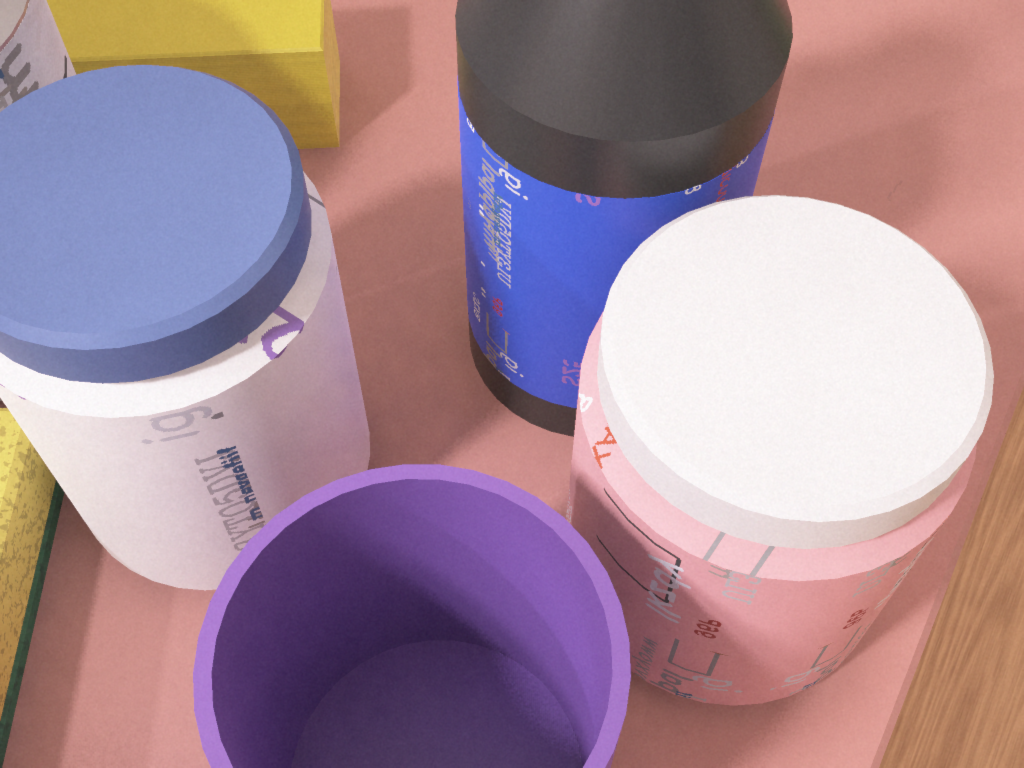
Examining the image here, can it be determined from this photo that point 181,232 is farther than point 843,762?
No

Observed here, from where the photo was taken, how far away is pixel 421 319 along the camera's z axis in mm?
342

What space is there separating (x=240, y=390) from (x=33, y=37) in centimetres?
9.5

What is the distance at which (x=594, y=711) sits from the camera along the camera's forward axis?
238mm

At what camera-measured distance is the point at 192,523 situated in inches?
10.31

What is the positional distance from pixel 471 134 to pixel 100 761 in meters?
0.163

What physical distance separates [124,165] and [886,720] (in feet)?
0.676

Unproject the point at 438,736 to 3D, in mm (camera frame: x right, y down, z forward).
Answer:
(-17, 80, 277)

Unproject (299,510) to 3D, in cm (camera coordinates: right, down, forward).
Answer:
(-3.7, 2.2, 21.5)

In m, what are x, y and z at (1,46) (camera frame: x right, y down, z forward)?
(-0.104, -0.069, 0.248)

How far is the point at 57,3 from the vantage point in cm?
34.9

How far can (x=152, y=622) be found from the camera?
0.967 ft

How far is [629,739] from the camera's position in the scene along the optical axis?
0.281 metres

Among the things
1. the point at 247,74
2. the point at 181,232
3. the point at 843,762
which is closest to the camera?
the point at 181,232

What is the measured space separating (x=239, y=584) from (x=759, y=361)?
9.8 centimetres

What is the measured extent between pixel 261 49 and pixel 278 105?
21mm

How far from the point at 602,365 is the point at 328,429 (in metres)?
0.074

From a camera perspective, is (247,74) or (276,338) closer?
(276,338)

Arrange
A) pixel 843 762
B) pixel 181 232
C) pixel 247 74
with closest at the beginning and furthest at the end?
1. pixel 181 232
2. pixel 843 762
3. pixel 247 74

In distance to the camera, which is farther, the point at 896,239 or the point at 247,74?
the point at 247,74

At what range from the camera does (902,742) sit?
1.010 meters

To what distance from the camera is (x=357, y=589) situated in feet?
0.826

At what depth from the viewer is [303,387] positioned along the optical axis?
246 mm
